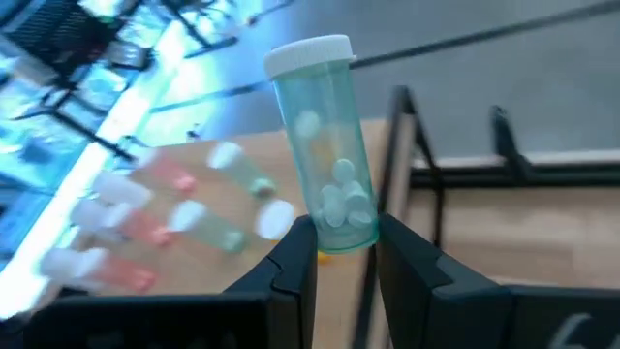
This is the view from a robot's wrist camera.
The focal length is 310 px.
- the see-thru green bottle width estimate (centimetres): 2.3
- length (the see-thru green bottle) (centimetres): 6.3
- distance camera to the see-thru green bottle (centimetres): 9.4
